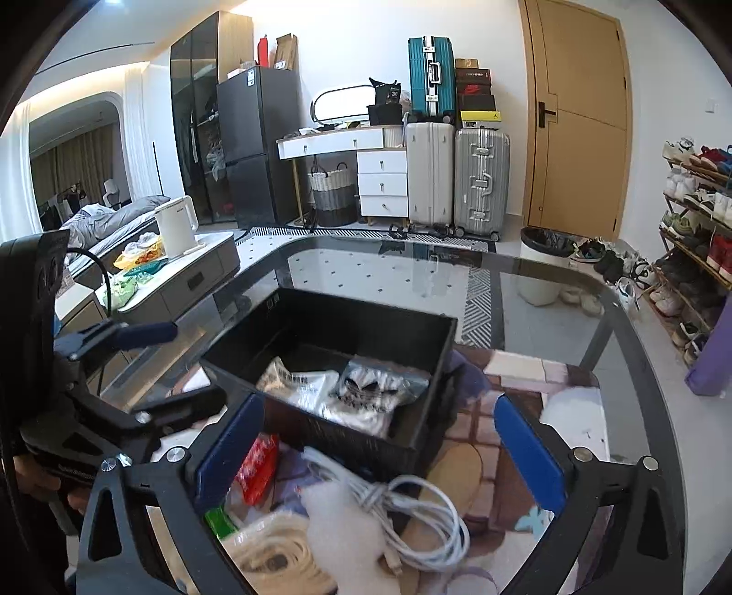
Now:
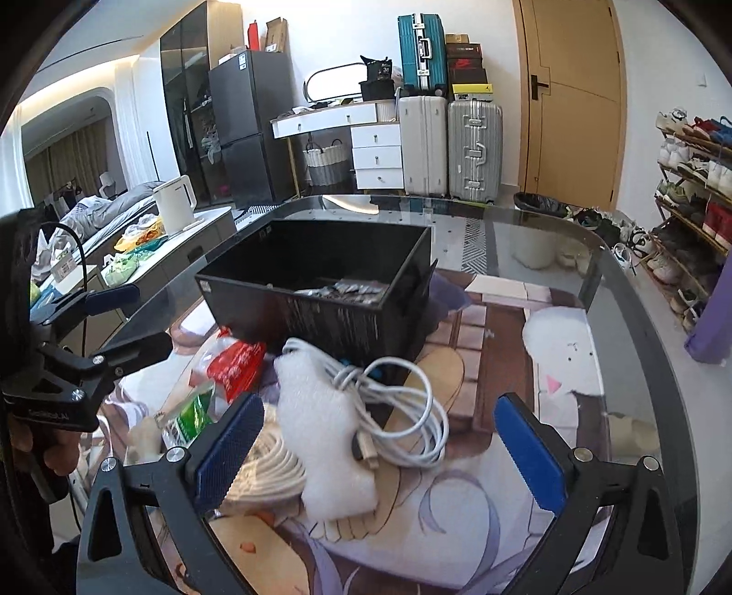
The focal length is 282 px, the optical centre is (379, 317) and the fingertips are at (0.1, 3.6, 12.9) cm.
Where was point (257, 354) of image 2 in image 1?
[272, 451]
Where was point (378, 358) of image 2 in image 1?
[402, 475]
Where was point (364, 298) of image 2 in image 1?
[385, 399]
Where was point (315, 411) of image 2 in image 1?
[344, 533]
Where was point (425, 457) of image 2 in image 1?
[446, 565]
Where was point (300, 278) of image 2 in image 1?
[310, 347]
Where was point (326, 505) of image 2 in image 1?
out of view
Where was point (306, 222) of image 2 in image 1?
[318, 296]
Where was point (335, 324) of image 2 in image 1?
[359, 445]
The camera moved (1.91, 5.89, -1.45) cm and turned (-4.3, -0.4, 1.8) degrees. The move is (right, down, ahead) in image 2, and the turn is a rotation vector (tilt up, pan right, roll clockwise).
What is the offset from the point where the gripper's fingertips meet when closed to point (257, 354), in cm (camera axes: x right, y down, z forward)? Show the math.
In image 1: (272, 451)
Lens distortion: too large to triangulate
Estimated depth: about 20.6 cm
Right of the camera: about -9.6 cm
Down from the camera: about 3.0 cm
From the fingertips = (right, down, depth) - fingertips = (-9.6, 3.0, 20.6) - (0.1, 3.6, 12.9) = (-9.7, -0.6, 7.7) cm
Between the fingers? no
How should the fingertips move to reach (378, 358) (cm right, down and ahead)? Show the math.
In image 1: (402, 475)
Lens distortion: too large to triangulate
Estimated depth: about 17.5 cm
Right of the camera = (x - centre x) * depth / focal length = (378 - 379) * 17.5 / 282 = -0.1 cm
Down from the camera = (y - centre y) * depth / focal length = (358 - 317) * 17.5 / 282 = 2.5 cm
From the fingertips = (right, down, depth) - fingertips = (-0.1, 2.5, 17.5) - (0.1, 3.6, 12.9) = (-0.2, -1.1, 4.6) cm
Between the fingers? no
